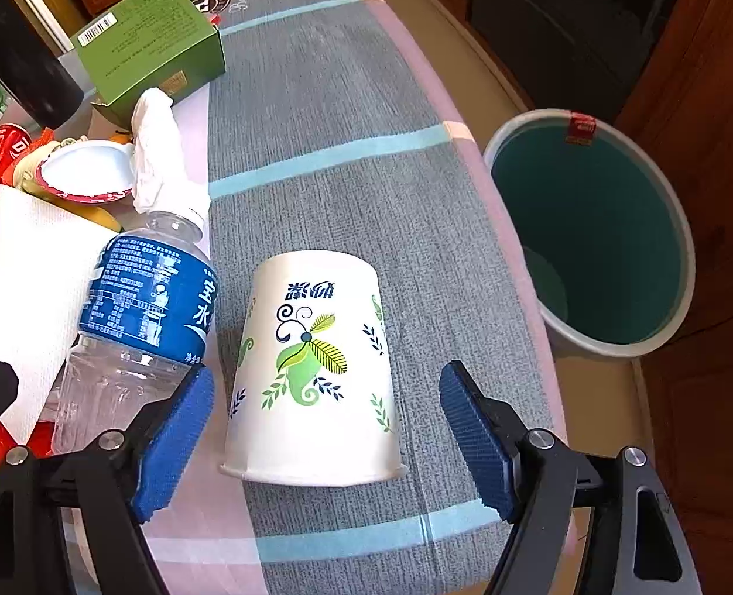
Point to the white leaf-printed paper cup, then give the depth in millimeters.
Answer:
(314,371), 109 millimeters

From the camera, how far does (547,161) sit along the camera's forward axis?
335 millimetres

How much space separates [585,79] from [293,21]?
55.1 centimetres

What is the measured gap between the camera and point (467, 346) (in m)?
0.170

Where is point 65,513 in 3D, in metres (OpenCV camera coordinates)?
(-0.187, 0.148, 0.139)

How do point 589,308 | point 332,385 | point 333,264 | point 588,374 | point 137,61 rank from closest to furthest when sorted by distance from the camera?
point 332,385, point 333,264, point 137,61, point 589,308, point 588,374

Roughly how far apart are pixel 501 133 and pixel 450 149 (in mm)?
104

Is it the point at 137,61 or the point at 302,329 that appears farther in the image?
the point at 137,61

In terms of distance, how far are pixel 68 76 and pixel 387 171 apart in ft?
1.181

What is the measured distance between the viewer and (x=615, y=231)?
0.349m

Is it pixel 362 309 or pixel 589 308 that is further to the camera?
pixel 589 308

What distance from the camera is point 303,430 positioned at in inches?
3.96

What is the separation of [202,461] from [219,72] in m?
0.285

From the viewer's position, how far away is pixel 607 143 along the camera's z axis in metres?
0.286

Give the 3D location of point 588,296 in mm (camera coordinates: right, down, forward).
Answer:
(307, 4, 429)

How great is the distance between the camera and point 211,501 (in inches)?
5.91

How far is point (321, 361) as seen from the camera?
111 millimetres

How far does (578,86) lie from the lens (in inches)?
20.41
